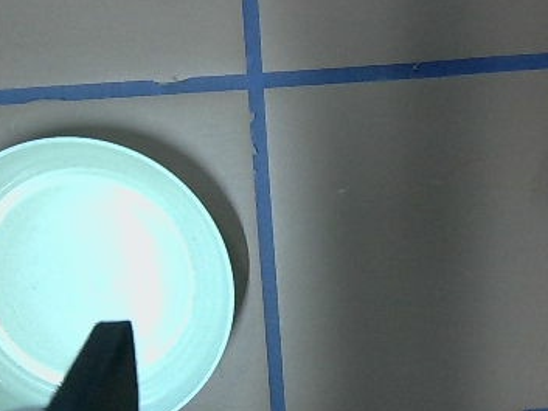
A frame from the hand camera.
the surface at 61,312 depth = 47.9cm
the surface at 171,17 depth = 44.2cm
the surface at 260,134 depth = 45.3cm
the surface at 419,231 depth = 45.9cm
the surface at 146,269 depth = 47.0cm
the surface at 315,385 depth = 48.5cm
